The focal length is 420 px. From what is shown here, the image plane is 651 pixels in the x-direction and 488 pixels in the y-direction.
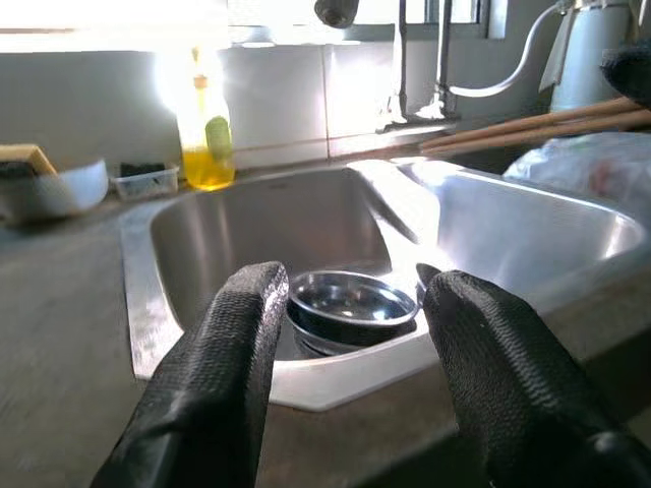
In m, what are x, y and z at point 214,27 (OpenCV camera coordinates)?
(-0.184, -0.348, 0.665)

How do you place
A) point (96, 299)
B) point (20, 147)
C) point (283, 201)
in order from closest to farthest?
point (96, 299)
point (20, 147)
point (283, 201)

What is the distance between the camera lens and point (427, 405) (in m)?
0.184

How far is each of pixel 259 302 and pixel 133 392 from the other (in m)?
0.167

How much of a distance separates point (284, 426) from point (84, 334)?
0.158 metres

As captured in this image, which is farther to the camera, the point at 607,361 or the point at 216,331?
the point at 607,361

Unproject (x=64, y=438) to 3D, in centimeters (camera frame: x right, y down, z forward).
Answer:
(-11.6, 8.6, 18.1)

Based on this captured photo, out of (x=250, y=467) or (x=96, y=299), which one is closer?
(x=250, y=467)

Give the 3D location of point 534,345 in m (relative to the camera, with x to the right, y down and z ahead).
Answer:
(0.033, 0.016, 0.066)

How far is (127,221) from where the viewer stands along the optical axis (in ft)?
1.544

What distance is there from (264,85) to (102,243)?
0.373 m

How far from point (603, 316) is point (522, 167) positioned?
343mm

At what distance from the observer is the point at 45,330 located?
0.875 feet

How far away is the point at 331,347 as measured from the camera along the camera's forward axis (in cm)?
44.3

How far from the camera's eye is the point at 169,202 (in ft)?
1.758

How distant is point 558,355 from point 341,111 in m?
0.712

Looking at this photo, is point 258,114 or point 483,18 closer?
point 258,114

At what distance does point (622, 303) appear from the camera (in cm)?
25.3

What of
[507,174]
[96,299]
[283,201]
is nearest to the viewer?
[96,299]

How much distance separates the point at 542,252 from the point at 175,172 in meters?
0.490

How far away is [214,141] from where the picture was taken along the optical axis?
0.577 m

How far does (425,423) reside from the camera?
0.575 feet

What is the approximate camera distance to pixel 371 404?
0.608ft
